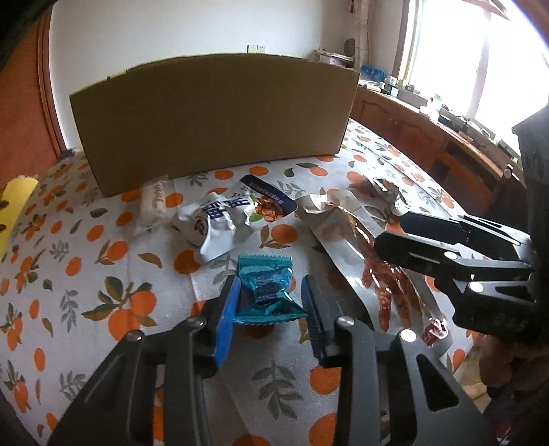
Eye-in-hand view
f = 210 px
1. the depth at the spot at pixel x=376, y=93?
1162 mm
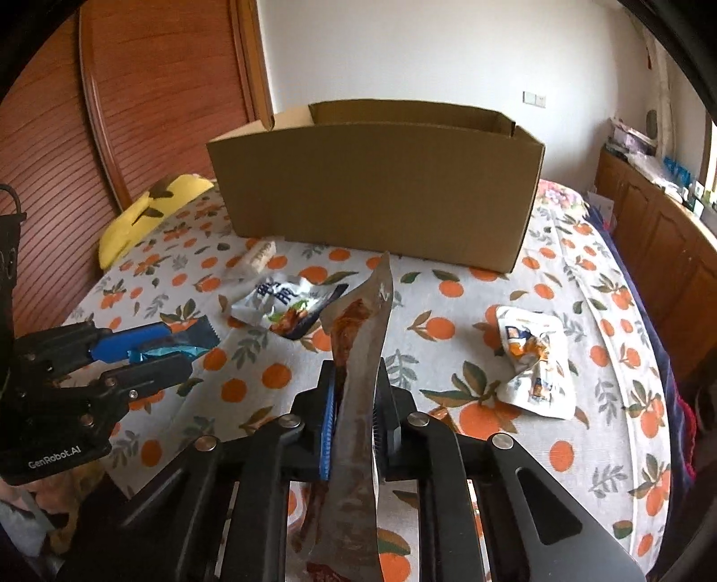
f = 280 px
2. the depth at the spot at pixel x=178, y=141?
685 mm
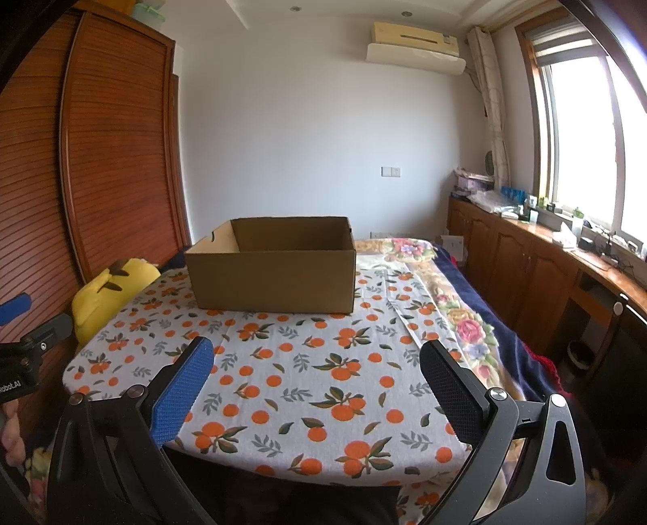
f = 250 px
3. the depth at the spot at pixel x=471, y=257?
1712 mm
